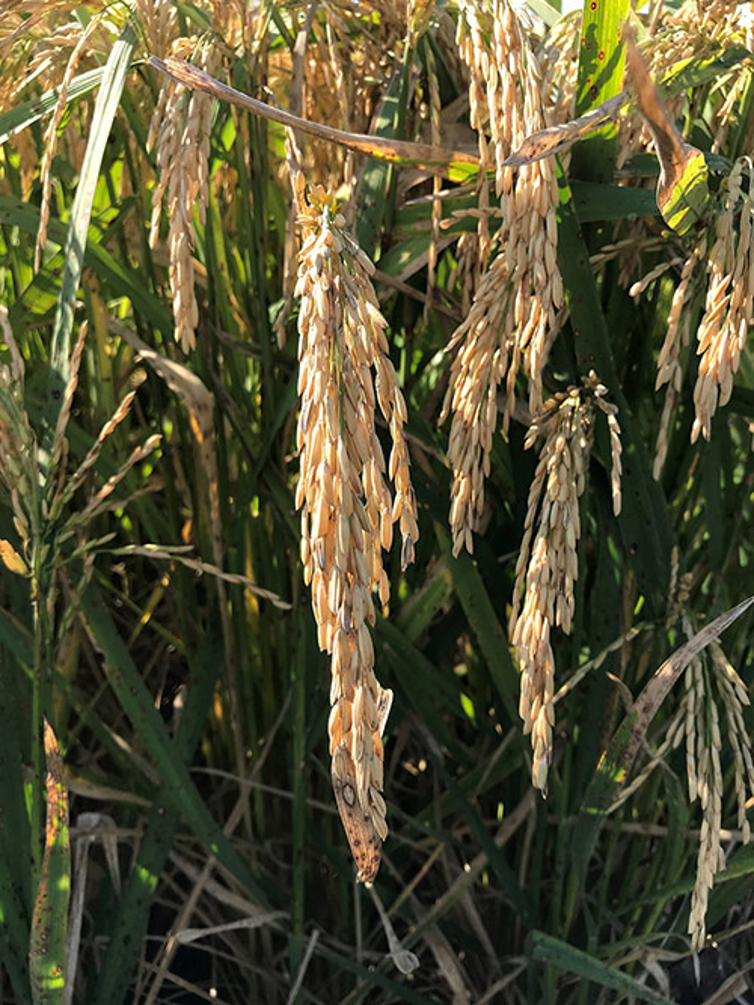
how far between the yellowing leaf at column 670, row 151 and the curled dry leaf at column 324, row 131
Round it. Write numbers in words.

Nine centimetres

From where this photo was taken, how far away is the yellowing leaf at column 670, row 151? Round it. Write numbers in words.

Forty-four centimetres

